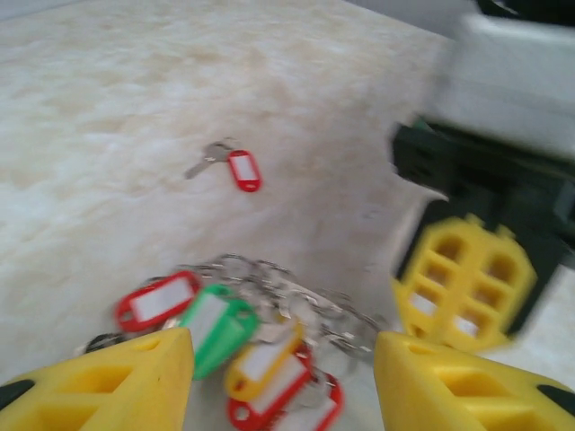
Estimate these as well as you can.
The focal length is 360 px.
- Would it be wrong to deny that the red-tagged key at pixel column 142, row 310 is to the right of the red tag at pixel column 243, row 162, from the camera's perspective?
- no
- Dragging a cursor across the photo from the right edge to the left edge, which would it pass first, the red tag at pixel column 243, row 162 or the red-tagged key at pixel column 142, row 310?
- the red tag
